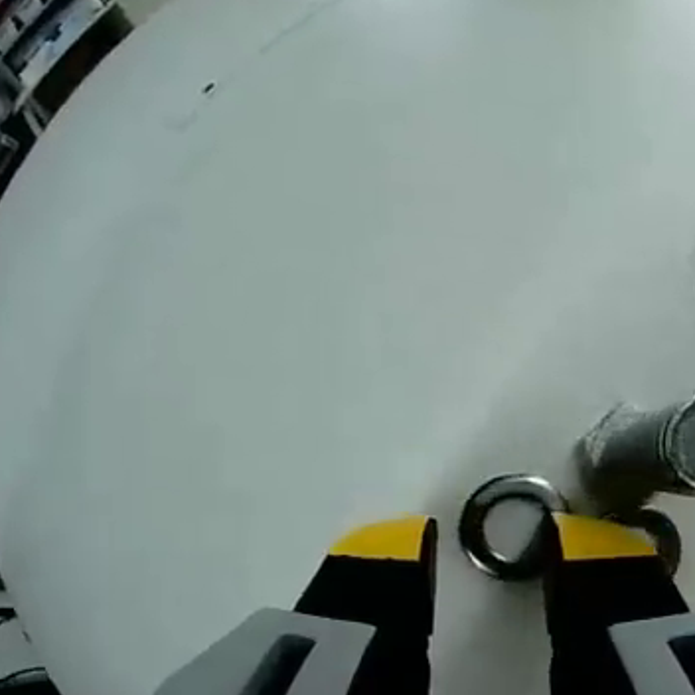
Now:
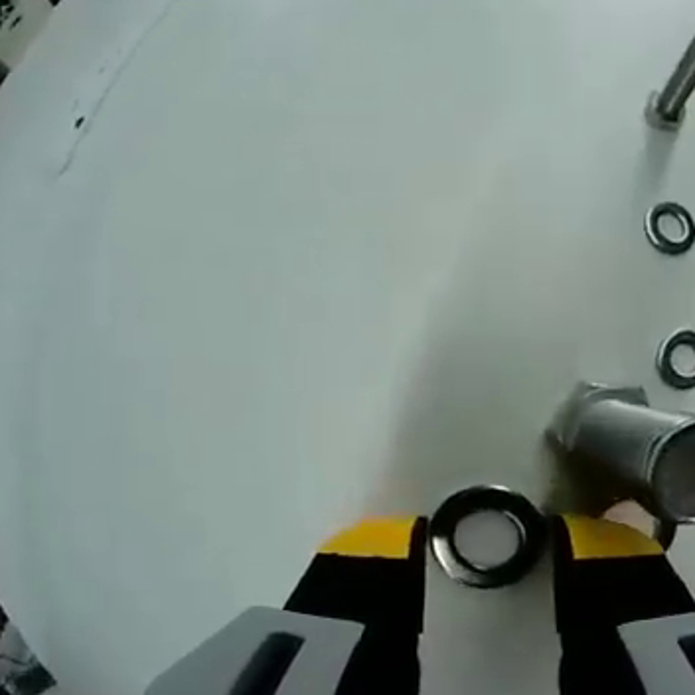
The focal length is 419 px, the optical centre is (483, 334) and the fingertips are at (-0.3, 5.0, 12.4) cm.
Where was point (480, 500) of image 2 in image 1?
[513, 490]
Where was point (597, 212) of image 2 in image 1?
[657, 268]
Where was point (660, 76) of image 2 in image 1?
out of view
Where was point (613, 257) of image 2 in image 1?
[661, 310]
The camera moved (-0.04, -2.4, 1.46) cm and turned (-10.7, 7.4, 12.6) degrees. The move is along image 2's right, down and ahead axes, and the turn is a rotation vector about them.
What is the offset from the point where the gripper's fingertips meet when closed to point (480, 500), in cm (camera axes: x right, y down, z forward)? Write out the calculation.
Same point in image 1: (513, 490)
Lens distortion: small
Corrected for the turn = (513, 490) rotated by (10.7, -7.4, -12.6) degrees = (482, 402)
Parallax in y = 402 - 500 = -98 px
Pixels from centre = 402 - 334 = 68 px
Depth = (focal length · move down - pixels from centre · move ahead) / parallax = (419 · (-2.4) - 68 · 1.46) / (-98) = (-1005.6 - 99.28) / (-98) = -1104.88 / (-98) = 11.3 cm
Right of the camera ≈ -0.1 cm
Down from the camera ≈ 4.7 cm
Offset = (right, down, depth) - fingertips = (-0.1, 4.7, 11.3) - (-0.3, 5.0, 12.4) = (0.2, -0.3, -1.1) cm
Is that point where the fingertips would close? yes
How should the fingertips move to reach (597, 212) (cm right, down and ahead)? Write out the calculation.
Same point in image 1: (657, 268)
Lens distortion: small
Corrected for the turn = (657, 268) rotated by (10.7, -7.4, -12.6) degrees = (577, 158)
Parallax in y = 158 - 212 = -54 px
Pixels from centre = 158 - 334 = -176 px
Depth = (focal length · move down - pixels from centre · move ahead) / parallax = (419 · (-2.4) - (-176) · 1.46) / (-54) = (-1005.6 - (-256.96)) / (-54) = -748.64 / (-54) = 13.9 cm
Right of the camera ≈ 4.0 cm
Down from the camera ≈ -4.3 cm
Offset = (right, down, depth) - fingertips = (4.0, -4.3, 13.9) - (-0.3, 5.0, 12.4) = (4.3, -9.3, 1.5) cm
Is that point where the fingertips would close? no
